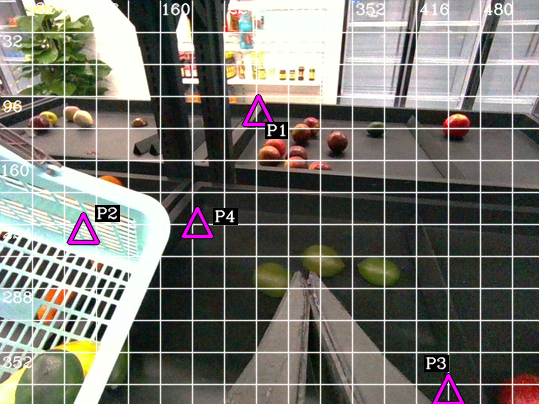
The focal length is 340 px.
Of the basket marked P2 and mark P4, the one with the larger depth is mark P4.
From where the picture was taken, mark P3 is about 49.7 cm away.
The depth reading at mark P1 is 144.9 cm.
